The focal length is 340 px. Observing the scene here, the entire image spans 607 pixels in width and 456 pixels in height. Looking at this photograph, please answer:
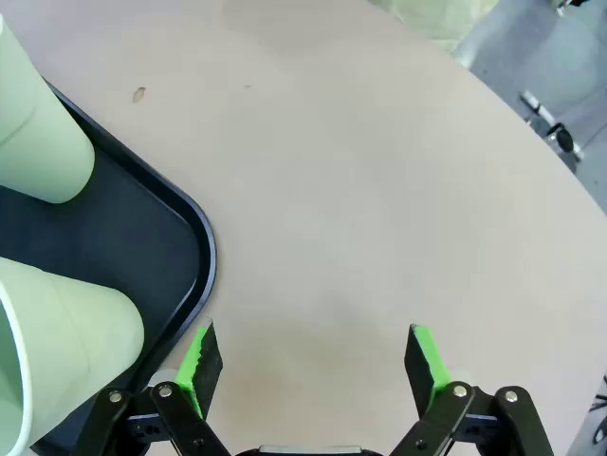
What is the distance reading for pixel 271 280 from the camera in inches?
9.82

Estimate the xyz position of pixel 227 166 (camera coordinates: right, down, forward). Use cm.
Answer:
(-6.1, -5.6, 25.8)

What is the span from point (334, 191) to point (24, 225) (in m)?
0.269

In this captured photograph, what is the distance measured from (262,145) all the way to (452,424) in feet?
0.774

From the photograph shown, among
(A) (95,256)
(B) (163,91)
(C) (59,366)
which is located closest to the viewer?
(C) (59,366)

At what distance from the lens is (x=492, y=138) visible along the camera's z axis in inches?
11.74

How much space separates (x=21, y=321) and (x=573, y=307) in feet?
1.430

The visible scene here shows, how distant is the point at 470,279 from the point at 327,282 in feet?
0.417

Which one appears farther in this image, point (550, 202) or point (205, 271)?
point (550, 202)

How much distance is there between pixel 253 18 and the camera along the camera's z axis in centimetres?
28.4

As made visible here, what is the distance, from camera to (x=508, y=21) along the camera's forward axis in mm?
1457

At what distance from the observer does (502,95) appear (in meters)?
1.331

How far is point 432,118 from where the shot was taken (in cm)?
29.1

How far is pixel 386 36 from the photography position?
0.300 m

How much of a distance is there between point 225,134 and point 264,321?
0.488 feet

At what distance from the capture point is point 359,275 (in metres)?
0.259

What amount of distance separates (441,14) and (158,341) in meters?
0.628

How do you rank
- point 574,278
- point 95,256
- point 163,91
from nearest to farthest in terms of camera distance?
point 95,256
point 163,91
point 574,278

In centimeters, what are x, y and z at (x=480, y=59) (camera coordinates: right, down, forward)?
(84.6, -86.9, 135.0)

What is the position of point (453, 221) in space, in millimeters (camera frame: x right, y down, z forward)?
(128, -15, 277)

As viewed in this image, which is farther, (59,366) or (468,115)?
(468,115)

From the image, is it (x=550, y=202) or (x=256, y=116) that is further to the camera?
(x=550, y=202)

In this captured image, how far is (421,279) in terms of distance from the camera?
0.265 metres
